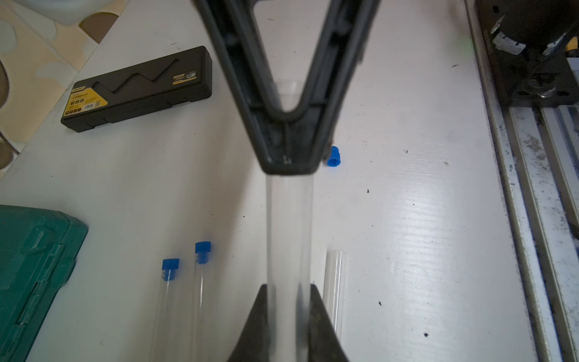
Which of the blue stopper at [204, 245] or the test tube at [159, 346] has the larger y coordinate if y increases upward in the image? The blue stopper.
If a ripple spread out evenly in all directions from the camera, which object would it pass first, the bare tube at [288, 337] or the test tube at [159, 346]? The bare tube.
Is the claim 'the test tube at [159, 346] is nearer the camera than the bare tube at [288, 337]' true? No.
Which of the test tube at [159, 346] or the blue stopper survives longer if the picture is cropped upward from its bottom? The blue stopper.
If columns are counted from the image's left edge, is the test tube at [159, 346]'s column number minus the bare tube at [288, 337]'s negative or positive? Negative.
